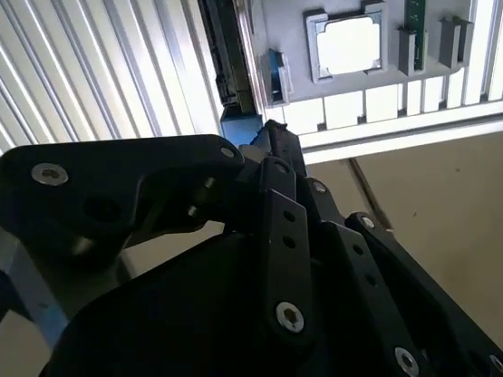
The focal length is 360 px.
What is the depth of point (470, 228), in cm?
131.5
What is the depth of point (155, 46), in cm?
30.5
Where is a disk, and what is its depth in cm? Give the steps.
Position in the image: (235, 41)
Edge pixels: (209, 43), (239, 36)
Span in the image = sqrt((239 - 209)^2 + (43 - 36)^2) = 31 px
True span ≈ 1.4 cm
Distance = focal length * true span / span in the image = 360 * 1.4 / 31 = 16.3 cm
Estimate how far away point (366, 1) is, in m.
0.282
